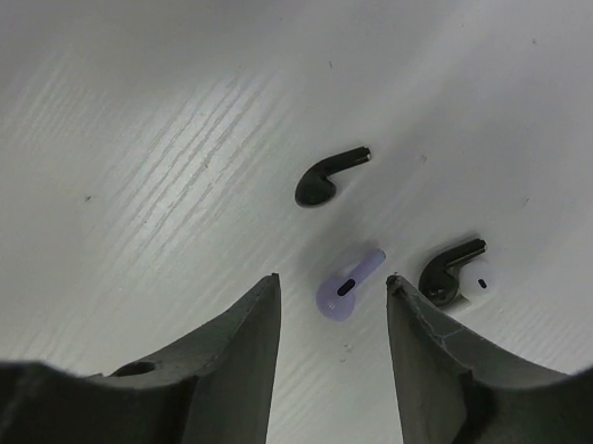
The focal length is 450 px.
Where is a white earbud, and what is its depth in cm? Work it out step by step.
Location: (477, 282)
Edge pixels: (462, 296), (491, 267)
Size in the image = √((491 - 462)² + (296 - 267)²) = 41 px
Actual size ≈ 1.6 cm
Depth = focal length · actual size / size in the image = 450 · 1.6 / 41 = 17.6 cm
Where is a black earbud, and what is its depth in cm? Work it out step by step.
Location: (314, 189)
Edge pixels: (299, 205), (356, 148)
Size in the image = √((356 - 299)² + (205 - 148)²) = 81 px
Actual size ≈ 3.0 cm
Depth = focal length · actual size / size in the image = 450 · 3.0 / 81 = 16.7 cm
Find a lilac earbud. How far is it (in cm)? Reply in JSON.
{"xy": [335, 295], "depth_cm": 16.6}
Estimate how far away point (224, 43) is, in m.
0.157
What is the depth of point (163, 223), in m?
0.169
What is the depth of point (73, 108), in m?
0.160
